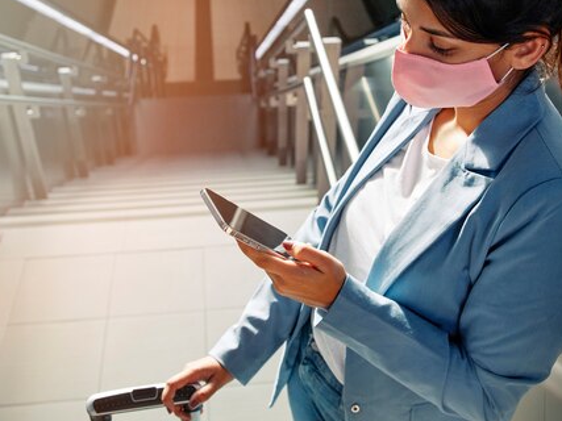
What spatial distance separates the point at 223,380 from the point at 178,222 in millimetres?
2246

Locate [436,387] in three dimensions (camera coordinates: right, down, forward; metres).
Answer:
(0.23, 0.26, 0.78)

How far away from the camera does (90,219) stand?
3437mm

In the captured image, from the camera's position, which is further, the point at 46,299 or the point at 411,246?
the point at 46,299

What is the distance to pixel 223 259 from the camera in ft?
9.99

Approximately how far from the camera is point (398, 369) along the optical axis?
80cm

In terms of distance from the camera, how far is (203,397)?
1.14 m

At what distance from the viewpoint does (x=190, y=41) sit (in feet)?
20.2

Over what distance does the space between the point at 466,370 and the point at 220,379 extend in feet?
1.88

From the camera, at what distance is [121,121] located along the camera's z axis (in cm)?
824

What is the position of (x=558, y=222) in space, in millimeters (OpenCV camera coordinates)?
(358, 16, 681)

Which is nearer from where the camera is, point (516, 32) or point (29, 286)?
point (516, 32)

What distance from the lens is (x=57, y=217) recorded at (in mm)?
3509

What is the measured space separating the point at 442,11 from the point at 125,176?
5744mm

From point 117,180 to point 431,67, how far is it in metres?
5.40

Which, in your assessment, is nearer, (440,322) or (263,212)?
(440,322)

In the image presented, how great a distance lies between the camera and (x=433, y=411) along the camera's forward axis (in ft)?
2.90

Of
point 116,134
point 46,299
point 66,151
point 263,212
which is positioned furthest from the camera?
point 116,134

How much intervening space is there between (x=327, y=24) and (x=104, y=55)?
3029 mm

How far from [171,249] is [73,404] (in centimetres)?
98

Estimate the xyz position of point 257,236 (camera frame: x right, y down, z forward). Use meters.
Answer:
(-0.04, 0.04, 0.92)

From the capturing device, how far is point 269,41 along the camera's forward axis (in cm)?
631

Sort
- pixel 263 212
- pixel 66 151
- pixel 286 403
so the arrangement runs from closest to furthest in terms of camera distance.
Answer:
pixel 286 403 → pixel 263 212 → pixel 66 151
